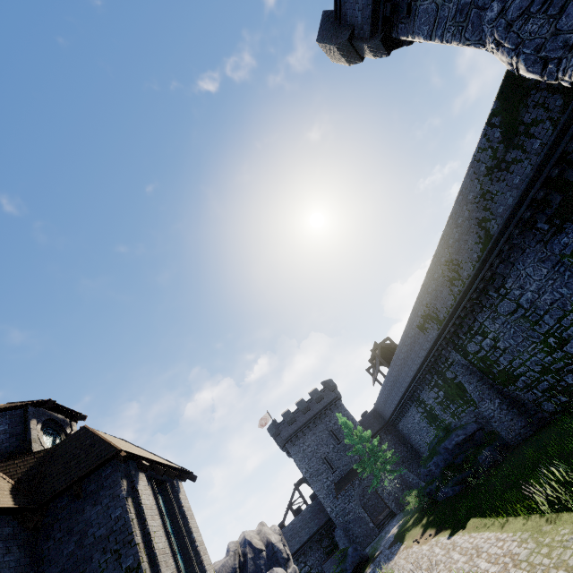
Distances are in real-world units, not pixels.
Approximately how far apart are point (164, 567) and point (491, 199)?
19524 mm

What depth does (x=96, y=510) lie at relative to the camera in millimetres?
10000

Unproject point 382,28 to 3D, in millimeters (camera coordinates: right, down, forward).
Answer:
(3533, -9480, 10516)

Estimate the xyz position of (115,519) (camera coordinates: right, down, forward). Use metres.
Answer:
(-5.85, 7.96, 9.77)

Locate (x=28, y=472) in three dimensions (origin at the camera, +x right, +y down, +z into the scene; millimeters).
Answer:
(-10375, 7462, 11508)

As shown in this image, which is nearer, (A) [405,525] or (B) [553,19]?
(B) [553,19]

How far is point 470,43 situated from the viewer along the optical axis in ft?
29.5

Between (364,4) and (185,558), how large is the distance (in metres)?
22.5

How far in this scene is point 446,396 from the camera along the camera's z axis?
26.1 m

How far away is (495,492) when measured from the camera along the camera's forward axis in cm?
1379

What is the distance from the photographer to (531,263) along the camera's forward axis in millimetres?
13906

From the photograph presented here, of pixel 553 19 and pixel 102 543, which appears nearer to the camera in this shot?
pixel 553 19

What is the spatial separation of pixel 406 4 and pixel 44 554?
2187 cm

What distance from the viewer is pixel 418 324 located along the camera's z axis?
75.7 feet

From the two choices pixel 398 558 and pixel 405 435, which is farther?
pixel 405 435

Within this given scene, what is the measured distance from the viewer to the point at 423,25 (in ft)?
31.8

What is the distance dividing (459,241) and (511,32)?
996 cm

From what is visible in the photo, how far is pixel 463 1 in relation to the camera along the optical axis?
855cm

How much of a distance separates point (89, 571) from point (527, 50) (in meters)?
19.7

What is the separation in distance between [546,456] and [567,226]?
35.2ft

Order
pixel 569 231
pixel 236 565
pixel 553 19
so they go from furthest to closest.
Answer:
pixel 236 565
pixel 569 231
pixel 553 19

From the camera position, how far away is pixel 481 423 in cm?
2288

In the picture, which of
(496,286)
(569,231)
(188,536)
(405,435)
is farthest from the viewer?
(405,435)
